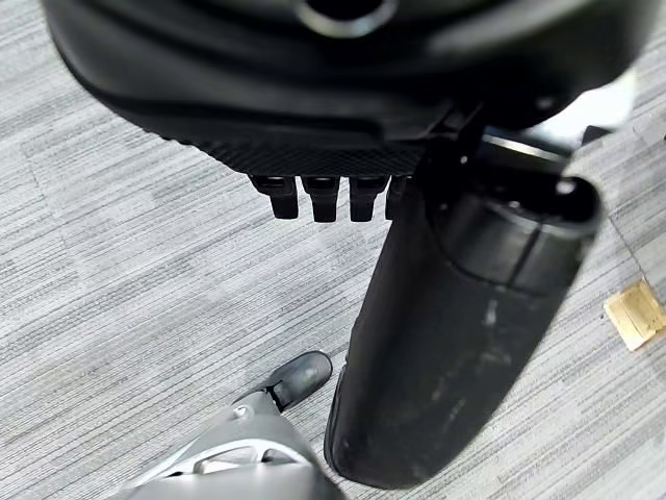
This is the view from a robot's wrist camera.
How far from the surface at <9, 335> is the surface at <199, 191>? 40.7 cm
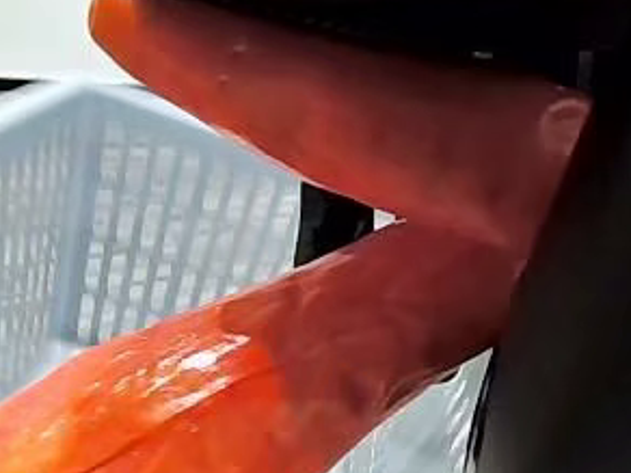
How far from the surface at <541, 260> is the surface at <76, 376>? 5.3 cm
